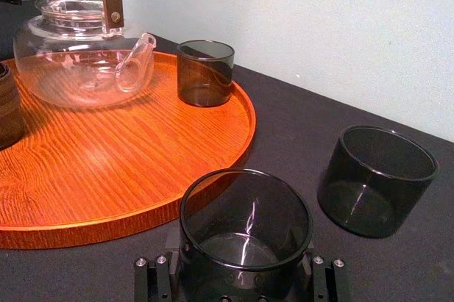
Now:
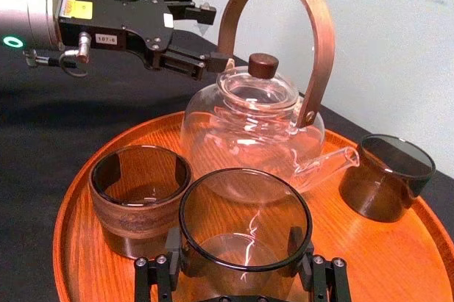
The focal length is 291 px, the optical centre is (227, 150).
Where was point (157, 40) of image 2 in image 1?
out of view
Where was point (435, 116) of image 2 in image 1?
[259, 34]
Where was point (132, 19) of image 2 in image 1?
out of view
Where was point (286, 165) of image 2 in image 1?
[110, 65]
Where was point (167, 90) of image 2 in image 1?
hidden
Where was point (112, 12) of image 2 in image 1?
out of view
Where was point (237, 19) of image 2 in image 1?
out of view
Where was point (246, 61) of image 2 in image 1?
hidden
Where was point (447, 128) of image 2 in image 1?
[268, 42]
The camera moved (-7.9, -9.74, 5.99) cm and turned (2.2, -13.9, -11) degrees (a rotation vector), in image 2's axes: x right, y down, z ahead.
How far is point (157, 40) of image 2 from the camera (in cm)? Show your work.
Same point in image 1: out of view, so can't triangulate
Estimated depth ~ 26.4 cm
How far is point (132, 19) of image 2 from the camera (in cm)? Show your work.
Same point in image 1: out of view, so can't triangulate
Estimated depth ~ 26.6 cm
